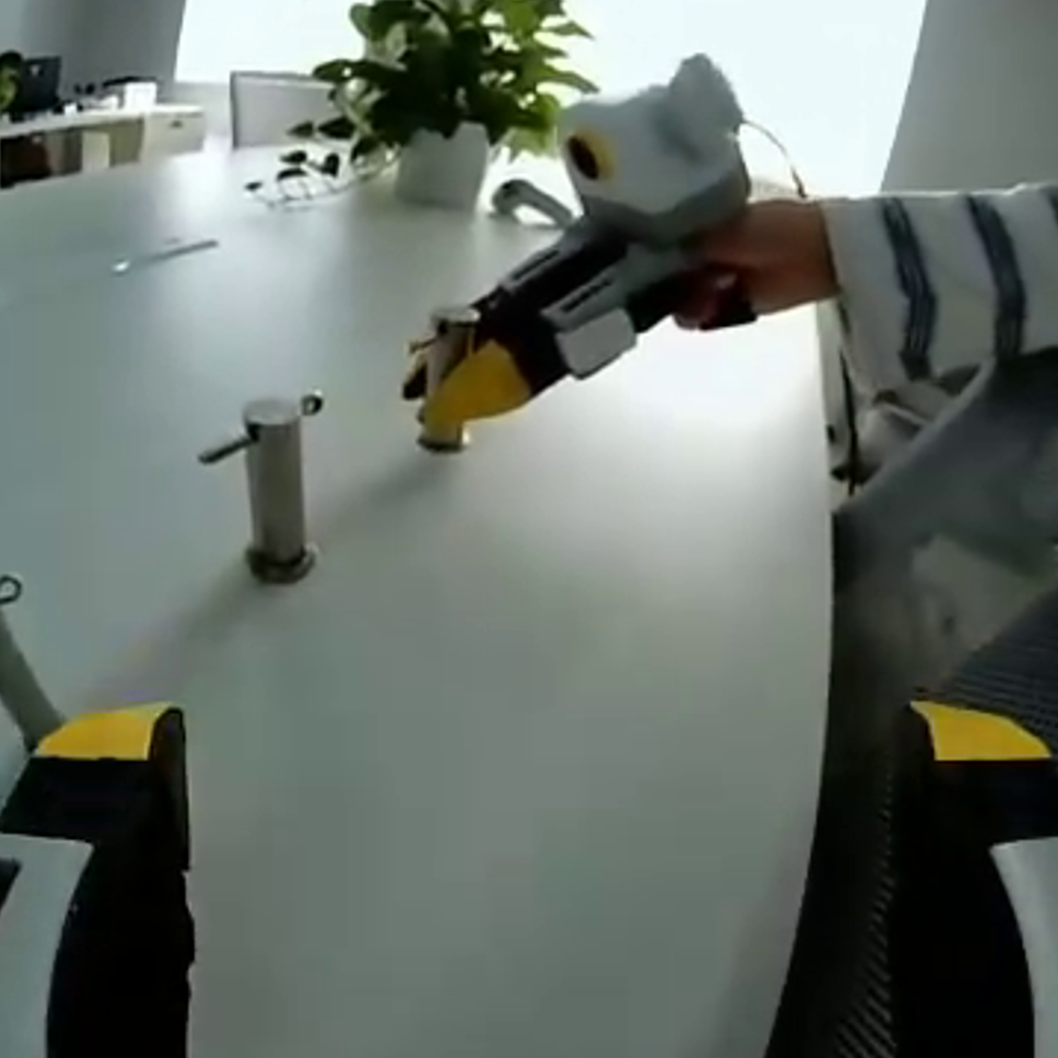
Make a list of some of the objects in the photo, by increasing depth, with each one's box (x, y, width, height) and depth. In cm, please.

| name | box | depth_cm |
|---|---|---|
| metal cylindrical pin | [200, 392, 124, 192] | 18.3 |
| metal cylindrical pin | [418, 306, 62, 148] | 26.9 |

